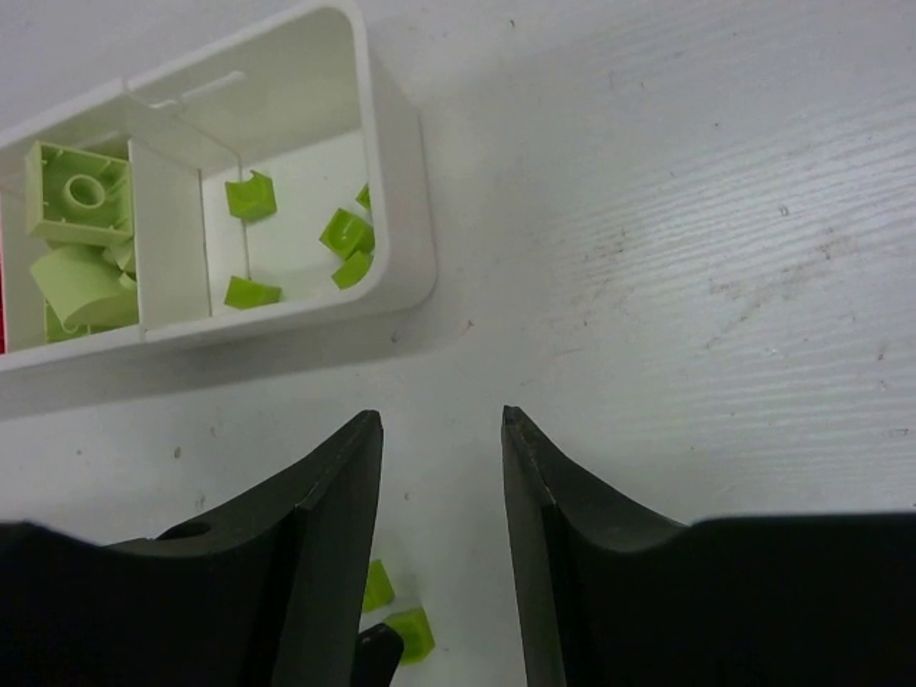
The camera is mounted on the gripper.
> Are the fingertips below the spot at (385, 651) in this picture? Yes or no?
No
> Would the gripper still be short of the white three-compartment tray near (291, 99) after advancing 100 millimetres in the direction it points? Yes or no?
Yes
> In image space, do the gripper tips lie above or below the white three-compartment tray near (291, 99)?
Below
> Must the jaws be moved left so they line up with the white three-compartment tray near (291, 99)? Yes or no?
Yes
